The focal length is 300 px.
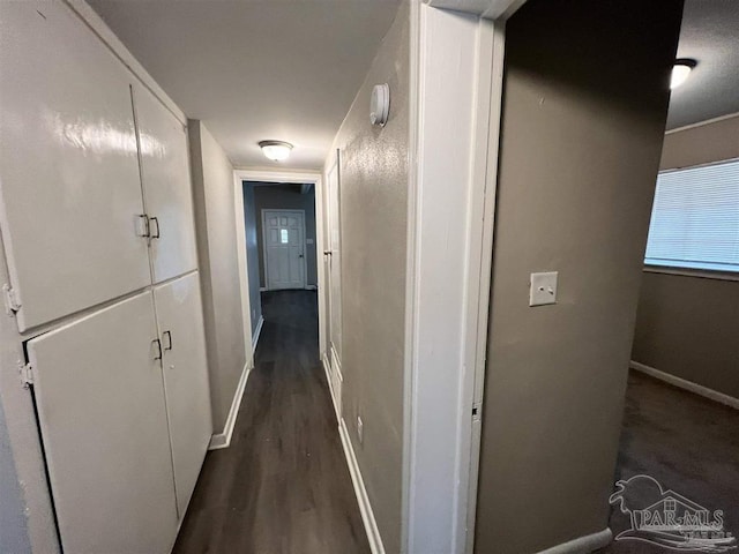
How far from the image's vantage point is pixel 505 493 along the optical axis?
1172 millimetres

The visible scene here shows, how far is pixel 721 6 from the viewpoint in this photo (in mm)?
1188

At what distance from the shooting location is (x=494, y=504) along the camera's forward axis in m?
1.17

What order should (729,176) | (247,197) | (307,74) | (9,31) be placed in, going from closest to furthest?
(9,31), (307,74), (729,176), (247,197)

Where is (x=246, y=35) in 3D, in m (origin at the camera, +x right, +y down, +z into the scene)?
(-0.42, -0.82, 1.02)

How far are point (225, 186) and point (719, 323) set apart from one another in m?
4.26

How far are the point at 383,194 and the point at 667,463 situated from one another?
8.00 feet

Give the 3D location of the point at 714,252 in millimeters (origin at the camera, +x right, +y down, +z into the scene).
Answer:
(2913, -210, 2547)

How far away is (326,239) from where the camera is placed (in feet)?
10.2

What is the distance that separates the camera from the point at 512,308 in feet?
3.43

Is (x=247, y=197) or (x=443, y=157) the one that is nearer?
(x=443, y=157)

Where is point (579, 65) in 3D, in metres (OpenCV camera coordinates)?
(0.69, -0.70, 0.99)

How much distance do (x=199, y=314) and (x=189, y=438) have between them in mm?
669

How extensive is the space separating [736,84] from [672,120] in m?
0.71

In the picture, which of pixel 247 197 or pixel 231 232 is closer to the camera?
pixel 231 232

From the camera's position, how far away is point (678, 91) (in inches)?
77.4

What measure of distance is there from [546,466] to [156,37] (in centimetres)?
215

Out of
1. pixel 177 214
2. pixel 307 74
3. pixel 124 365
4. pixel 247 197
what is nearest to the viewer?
pixel 124 365

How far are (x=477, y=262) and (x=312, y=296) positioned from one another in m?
6.30

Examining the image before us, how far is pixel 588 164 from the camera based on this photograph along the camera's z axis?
1.04 metres

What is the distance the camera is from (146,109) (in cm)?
123

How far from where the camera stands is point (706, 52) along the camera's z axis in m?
1.51

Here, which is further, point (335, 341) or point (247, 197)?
point (247, 197)
